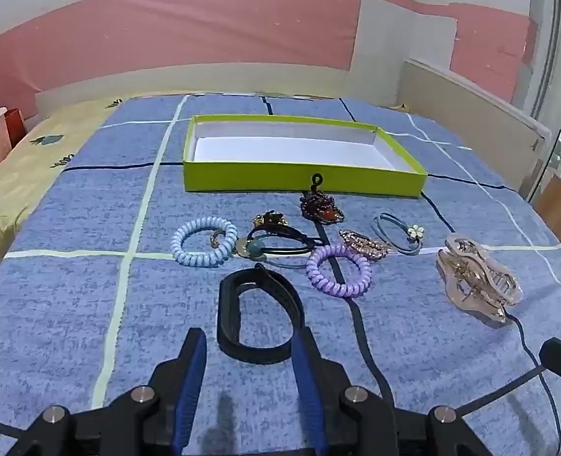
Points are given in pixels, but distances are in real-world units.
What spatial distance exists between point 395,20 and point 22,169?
1833 millimetres

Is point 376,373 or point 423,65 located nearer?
point 376,373

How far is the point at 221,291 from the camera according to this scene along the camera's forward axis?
0.614 ft

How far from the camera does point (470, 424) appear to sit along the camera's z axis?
136 mm

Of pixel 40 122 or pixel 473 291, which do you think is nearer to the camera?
pixel 473 291

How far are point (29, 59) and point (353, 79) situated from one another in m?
1.785

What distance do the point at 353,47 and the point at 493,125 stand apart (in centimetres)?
82.4

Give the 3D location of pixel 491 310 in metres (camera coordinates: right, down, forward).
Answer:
(0.179, 0.062, 0.203)

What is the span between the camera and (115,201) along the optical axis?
272 millimetres

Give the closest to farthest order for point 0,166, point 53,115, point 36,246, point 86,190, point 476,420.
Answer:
point 476,420 → point 36,246 → point 86,190 → point 0,166 → point 53,115

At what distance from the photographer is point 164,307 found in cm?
18.7

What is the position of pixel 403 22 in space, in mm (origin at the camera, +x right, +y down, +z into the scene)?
(681, -1103, 1258)

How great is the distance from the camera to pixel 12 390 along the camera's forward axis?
109 mm

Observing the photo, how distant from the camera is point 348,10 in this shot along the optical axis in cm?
122.3

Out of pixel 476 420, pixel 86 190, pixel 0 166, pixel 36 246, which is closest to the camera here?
pixel 476 420

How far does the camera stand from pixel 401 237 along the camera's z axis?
281 millimetres

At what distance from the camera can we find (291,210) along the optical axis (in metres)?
0.291

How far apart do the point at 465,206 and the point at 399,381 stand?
29.9 cm

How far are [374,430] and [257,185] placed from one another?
0.872 ft

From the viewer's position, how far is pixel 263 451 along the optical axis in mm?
122

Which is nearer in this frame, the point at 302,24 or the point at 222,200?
the point at 222,200

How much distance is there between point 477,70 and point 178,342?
141.2 cm

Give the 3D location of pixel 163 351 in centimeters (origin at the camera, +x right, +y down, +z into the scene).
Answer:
(-6.9, 7.3, 16.0)
